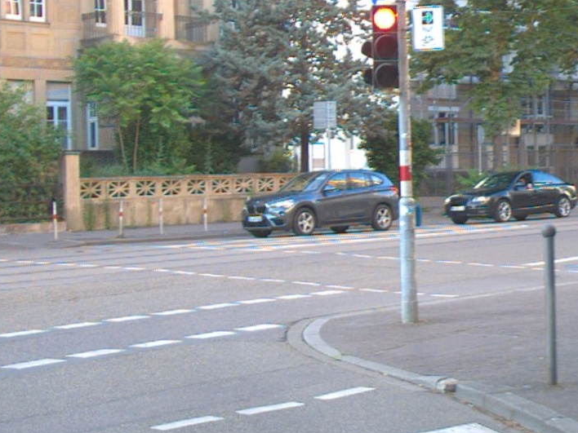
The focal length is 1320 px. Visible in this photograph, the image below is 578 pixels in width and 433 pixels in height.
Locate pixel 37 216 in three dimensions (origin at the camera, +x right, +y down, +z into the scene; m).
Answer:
(-6.64, -0.02, 36.59)

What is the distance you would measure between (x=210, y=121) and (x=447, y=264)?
22.4 meters

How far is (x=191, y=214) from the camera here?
39.7m

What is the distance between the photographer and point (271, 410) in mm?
8857

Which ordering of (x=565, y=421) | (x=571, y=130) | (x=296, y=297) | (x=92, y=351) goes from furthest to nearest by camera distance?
(x=571, y=130) > (x=296, y=297) > (x=92, y=351) > (x=565, y=421)

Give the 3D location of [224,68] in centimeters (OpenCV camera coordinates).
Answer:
(-202, -453, 4278)

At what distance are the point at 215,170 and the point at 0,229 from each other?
982 centimetres

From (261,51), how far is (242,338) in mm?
30218

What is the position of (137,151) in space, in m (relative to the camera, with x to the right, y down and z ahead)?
(-4.47, -1.87, 40.60)

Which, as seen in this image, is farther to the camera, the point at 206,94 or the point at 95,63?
the point at 206,94

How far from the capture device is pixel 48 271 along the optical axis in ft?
73.6

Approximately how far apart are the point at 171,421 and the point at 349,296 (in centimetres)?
854

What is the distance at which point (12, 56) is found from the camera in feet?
140

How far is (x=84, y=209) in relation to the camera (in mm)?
37193

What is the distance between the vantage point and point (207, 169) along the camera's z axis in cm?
4180

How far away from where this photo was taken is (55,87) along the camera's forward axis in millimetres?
43888

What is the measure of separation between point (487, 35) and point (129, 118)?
495 inches

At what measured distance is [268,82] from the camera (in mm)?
41787

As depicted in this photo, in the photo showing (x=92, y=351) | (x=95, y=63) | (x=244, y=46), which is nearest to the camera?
(x=92, y=351)

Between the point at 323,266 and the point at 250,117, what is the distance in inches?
872

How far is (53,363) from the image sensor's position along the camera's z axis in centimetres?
1150

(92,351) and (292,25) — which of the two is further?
(292,25)
